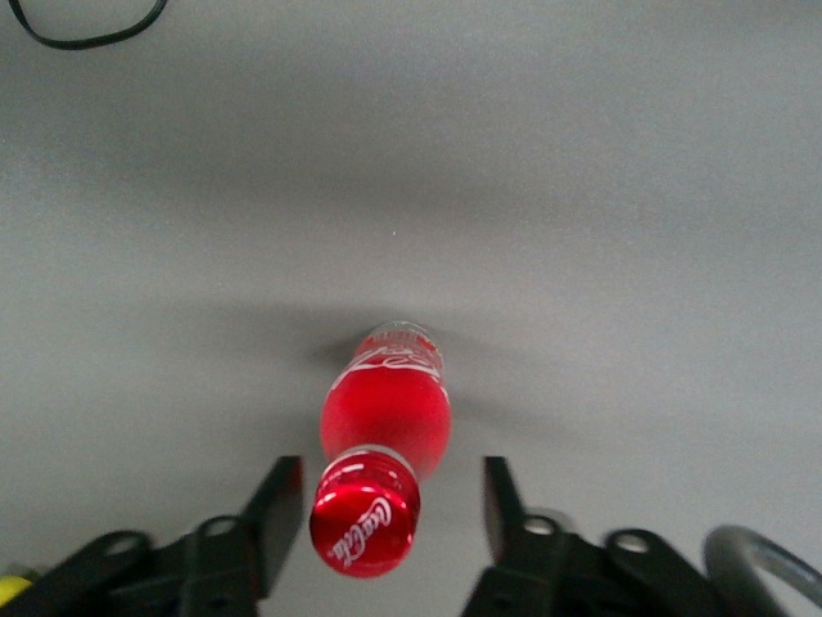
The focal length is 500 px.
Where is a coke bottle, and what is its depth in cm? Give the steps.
Location: (387, 410)
Edges: (320, 429), (434, 467)
Apparent size = √((434 − 320)² + (467 − 429)²) = 120 px
Physical size ≈ 4.3 cm
Depth = focal length × physical size / apparent size = 500 × 4.3 / 120 = 17.9 cm
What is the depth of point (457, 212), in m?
0.289
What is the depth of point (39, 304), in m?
0.295
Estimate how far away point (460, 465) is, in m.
0.305
